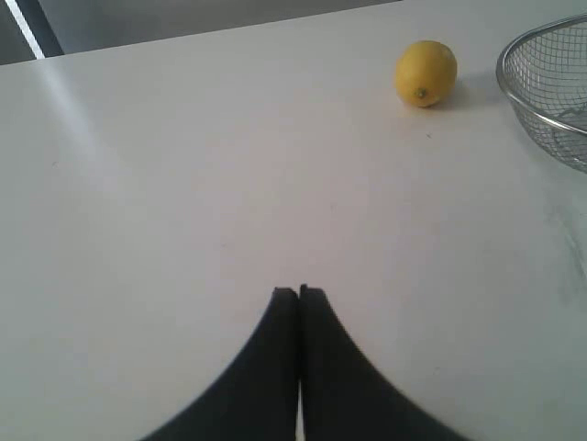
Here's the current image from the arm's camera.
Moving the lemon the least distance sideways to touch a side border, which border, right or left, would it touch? right
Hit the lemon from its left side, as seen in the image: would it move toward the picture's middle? no
